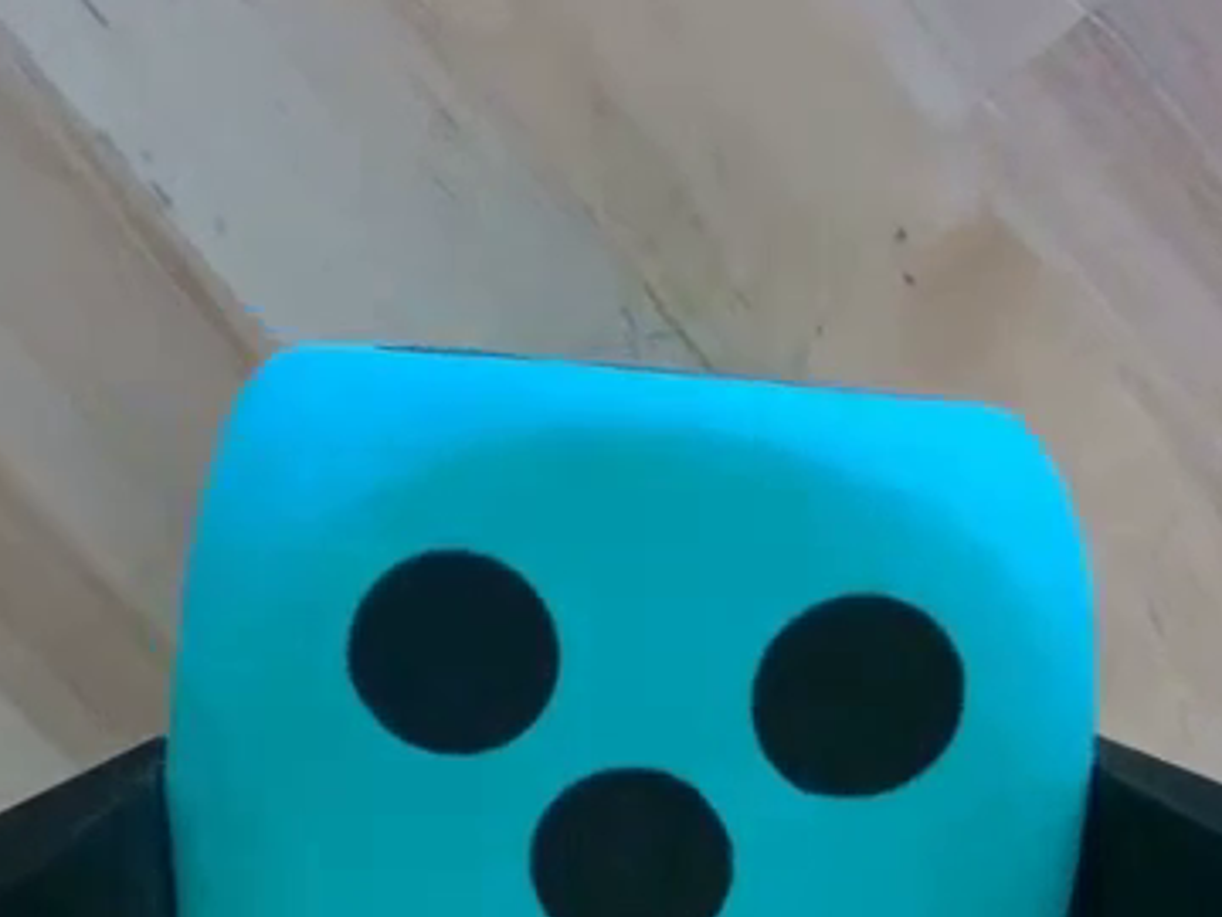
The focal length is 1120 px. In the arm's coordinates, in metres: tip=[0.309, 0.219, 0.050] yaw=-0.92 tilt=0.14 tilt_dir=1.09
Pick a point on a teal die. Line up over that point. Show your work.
Teal die: pixel (215, 854)
Going straight down, the gripper lands at: (640, 795)
Offset right in the image ≈ -0.036 m
Offset up in the image ≈ 0.000 m
Image right, in the arm's axes = (cos(yaw), sin(yaw)) = (cos(-0.92), sin(-0.92)) = (0.606, -0.796)
Image up, in the arm's axes = (-sin(yaw), cos(yaw)) = (0.796, 0.606)
Move = offset right × image right + offset up × image up = -0.036 × (0.606, -0.796) + 0.000 × (0.796, 0.606) = (-0.022, 0.029) m
New position = tip + move = (0.309, 0.219) + (-0.022, 0.029) = (0.287, 0.248) m
Length of the move = √((-0.022)² + 0.029²) = 0.036 m
Lined up before the move (within 0.02 m)? 0.036 ≥ 0.02, so no
